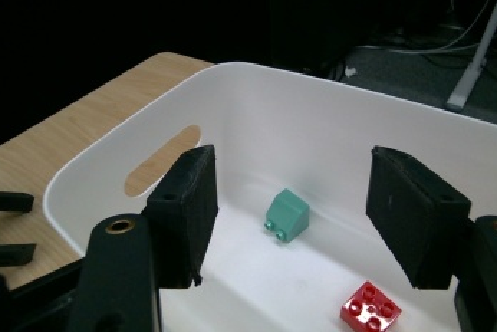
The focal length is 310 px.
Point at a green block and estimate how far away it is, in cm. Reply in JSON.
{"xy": [288, 216], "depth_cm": 28.9}
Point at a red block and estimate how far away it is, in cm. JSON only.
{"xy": [369, 312], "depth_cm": 22.9}
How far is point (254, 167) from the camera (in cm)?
33.5
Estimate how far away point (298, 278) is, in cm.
27.4
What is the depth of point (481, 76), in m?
1.560
